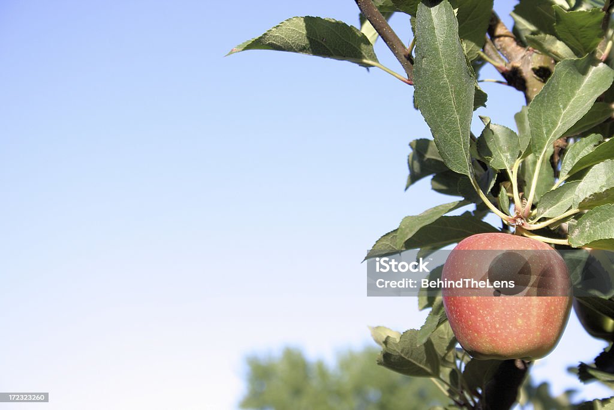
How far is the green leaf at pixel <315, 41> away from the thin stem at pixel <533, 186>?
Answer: 5.9 in
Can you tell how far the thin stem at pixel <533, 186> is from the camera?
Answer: 20.5 in
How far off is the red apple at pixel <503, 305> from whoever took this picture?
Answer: 20.1 in
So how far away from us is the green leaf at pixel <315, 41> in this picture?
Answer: 21.2 in
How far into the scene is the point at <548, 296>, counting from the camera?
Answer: 20.0 in
